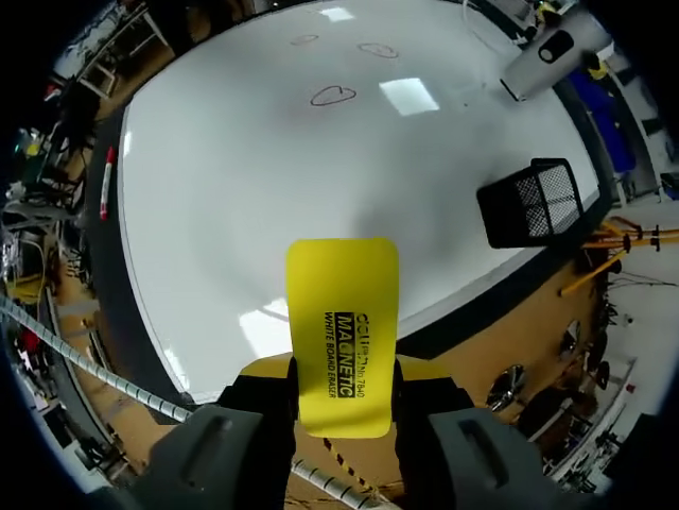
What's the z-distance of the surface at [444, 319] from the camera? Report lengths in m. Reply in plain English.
From the viewpoint of this photo, the surface at [444, 319] is 0.218 m away.

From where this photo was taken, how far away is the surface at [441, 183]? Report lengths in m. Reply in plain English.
The depth of the surface at [441, 183] is 0.215 m.

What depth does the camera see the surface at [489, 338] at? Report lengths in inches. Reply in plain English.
The depth of the surface at [489, 338] is 39.9 in.

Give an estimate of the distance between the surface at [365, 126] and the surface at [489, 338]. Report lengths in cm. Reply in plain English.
In the real scene, the surface at [365, 126] and the surface at [489, 338] are separated by 126.9 cm, point to point.

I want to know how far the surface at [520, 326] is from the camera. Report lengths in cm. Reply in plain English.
The depth of the surface at [520, 326] is 101.7 cm.

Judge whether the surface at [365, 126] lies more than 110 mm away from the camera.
Yes

